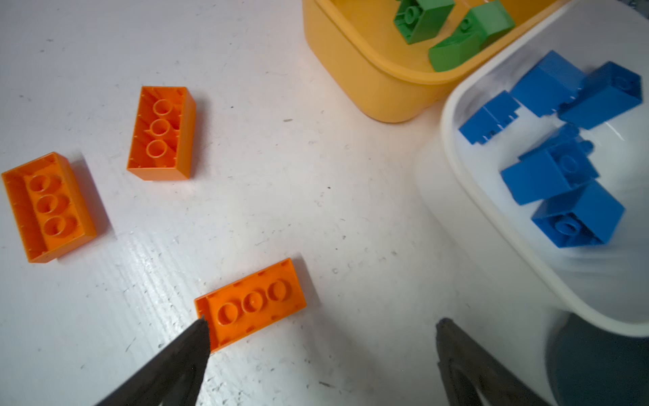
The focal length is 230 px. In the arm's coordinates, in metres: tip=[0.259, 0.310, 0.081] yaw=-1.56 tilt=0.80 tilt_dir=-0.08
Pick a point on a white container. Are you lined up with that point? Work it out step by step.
White container: pixel (593, 281)
Going straight down, the gripper lands at: (312, 310)
Error right in the picture ≈ 0.193 m
Error up in the picture ≈ 0.017 m
Picture right, in the arm's axes = (cos(yaw), sin(yaw)) = (cos(-1.56), sin(-1.56)) = (0.011, -1.000)
Picture up, in the arm's axes = (-sin(yaw), cos(yaw)) = (1.000, 0.011)
Move = error right × picture right + error up × picture up = 0.193 × (0.011, -1.000) + 0.017 × (1.000, 0.011) = (0.019, -0.193) m
Target = tip + move = (0.259, 0.310) + (0.019, -0.193) = (0.278, 0.117) m
Distance to move = √(0.019² + (-0.193)²) = 0.194 m
Lined up (within 0.02 m)? 0.194 ≥ 0.02, so no
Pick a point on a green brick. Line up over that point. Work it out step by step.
Green brick: pixel (420, 17)
Going straight down, the gripper lands at: (312, 310)
Error right in the picture ≈ 0.097 m
Error up in the picture ≈ 0.237 m
Picture right, in the arm's axes = (cos(yaw), sin(yaw)) = (cos(-1.56), sin(-1.56)) = (0.011, -1.000)
Picture up, in the arm's axes = (-sin(yaw), cos(yaw)) = (1.000, 0.011)
Move = error right × picture right + error up × picture up = 0.097 × (0.011, -1.000) + 0.237 × (1.000, 0.011) = (0.238, -0.094) m
Target = tip + move = (0.259, 0.310) + (0.238, -0.094) = (0.497, 0.216) m
Distance to move = √(0.238² + (-0.094)²) = 0.256 m
Lined up before moving (within 0.02 m)? 0.256 ≥ 0.02, so no
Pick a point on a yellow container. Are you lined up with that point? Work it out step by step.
Yellow container: pixel (382, 69)
Going straight down, the gripper lands at: (312, 310)
Error right in the picture ≈ 0.039 m
Error up in the picture ≈ 0.138 m
Picture right, in the arm's axes = (cos(yaw), sin(yaw)) = (cos(-1.56), sin(-1.56)) = (0.011, -1.000)
Picture up, in the arm's axes = (-sin(yaw), cos(yaw)) = (1.000, 0.011)
Move = error right × picture right + error up × picture up = 0.039 × (0.011, -1.000) + 0.138 × (1.000, 0.011) = (0.138, -0.037) m
Target = tip + move = (0.259, 0.310) + (0.138, -0.037) = (0.397, 0.273) m
Distance to move = √(0.138² + (-0.037)²) = 0.143 m
Lined up (within 0.02 m)? 0.143 ≥ 0.02, so no
